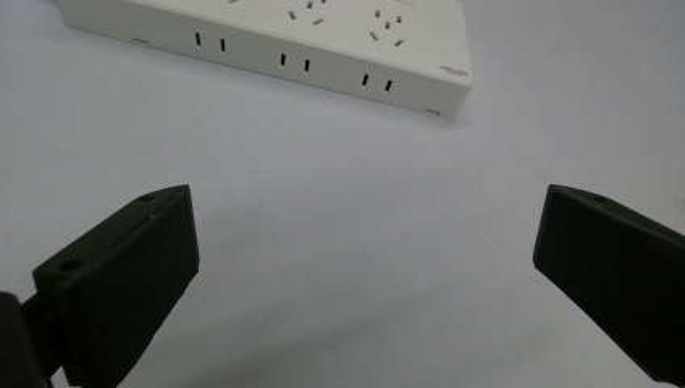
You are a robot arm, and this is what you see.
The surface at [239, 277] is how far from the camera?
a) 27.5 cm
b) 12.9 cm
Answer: b)
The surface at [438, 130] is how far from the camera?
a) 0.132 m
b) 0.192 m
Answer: b)
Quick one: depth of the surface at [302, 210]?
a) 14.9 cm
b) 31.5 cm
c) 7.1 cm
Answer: a)
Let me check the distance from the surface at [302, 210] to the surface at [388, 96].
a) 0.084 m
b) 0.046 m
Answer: a)
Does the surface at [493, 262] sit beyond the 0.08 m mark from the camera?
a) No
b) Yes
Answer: b)
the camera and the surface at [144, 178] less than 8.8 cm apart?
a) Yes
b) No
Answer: b)
